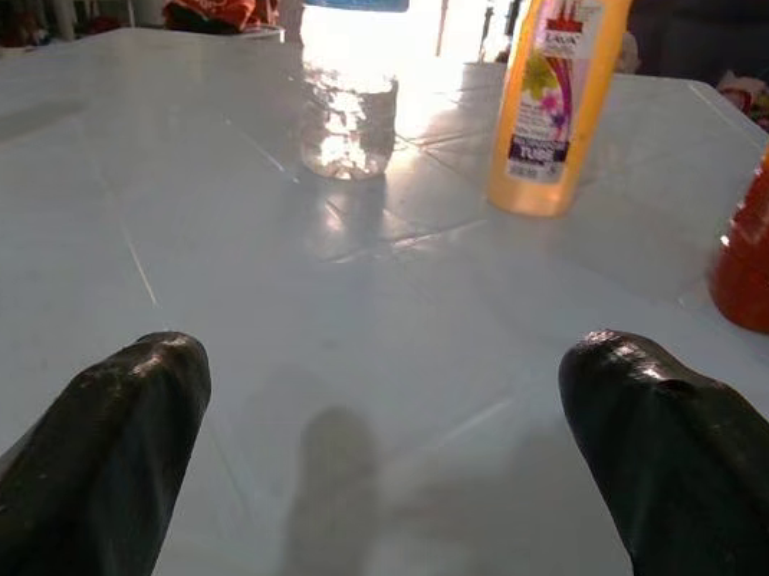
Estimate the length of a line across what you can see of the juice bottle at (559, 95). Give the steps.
True size ≈ 5.3 cm
Edges: (506, 82), (601, 106)
Size in the image = sqrt((601 - 506)^2 + (106 - 82)^2) = 98 px
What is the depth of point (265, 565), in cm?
15.1
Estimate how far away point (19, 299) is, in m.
0.24
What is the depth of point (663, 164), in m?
0.45
